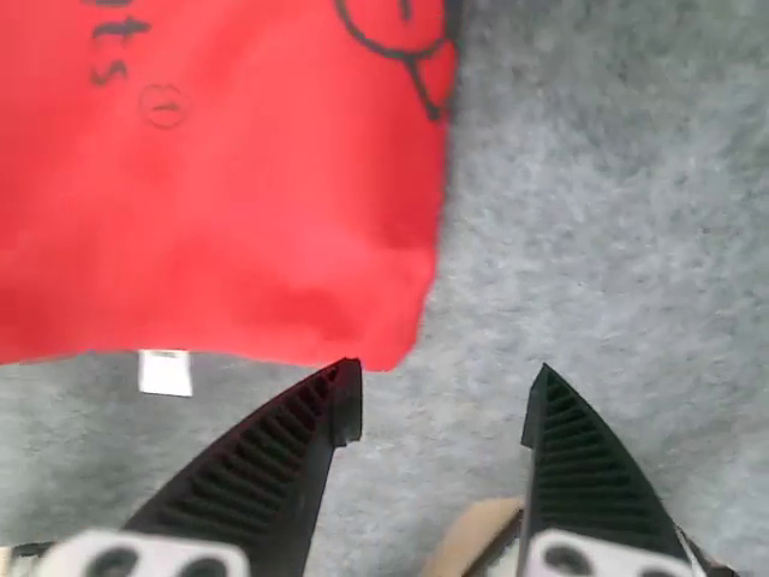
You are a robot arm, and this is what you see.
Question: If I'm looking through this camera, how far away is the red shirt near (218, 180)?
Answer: 0.164 m.

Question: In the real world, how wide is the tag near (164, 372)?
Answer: 0.019 m.

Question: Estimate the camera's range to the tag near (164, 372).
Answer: 0.199 m.

